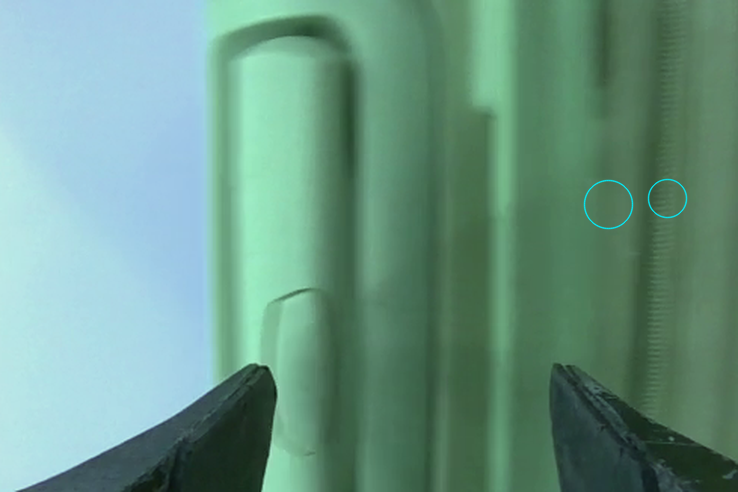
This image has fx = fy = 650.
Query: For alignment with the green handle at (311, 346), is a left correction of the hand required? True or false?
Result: True.
